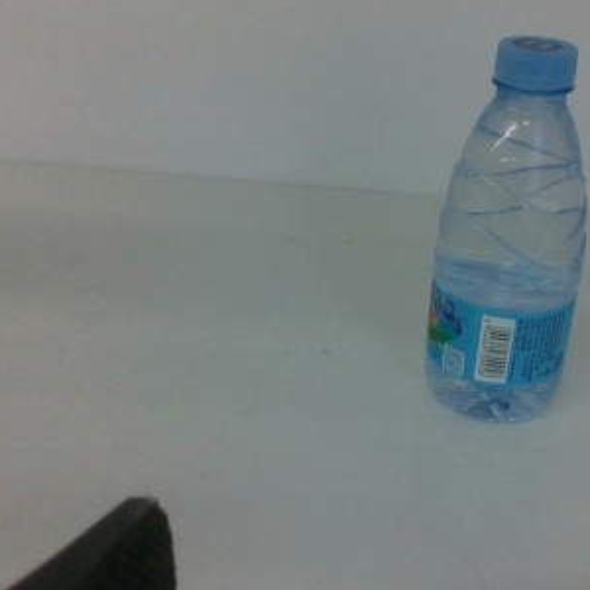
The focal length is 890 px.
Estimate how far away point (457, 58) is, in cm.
59.8
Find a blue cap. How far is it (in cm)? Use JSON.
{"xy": [535, 61], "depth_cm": 34.9}
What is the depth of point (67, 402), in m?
0.399
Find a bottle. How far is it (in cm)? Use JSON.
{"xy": [510, 250], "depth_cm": 37.3}
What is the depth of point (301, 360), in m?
0.445
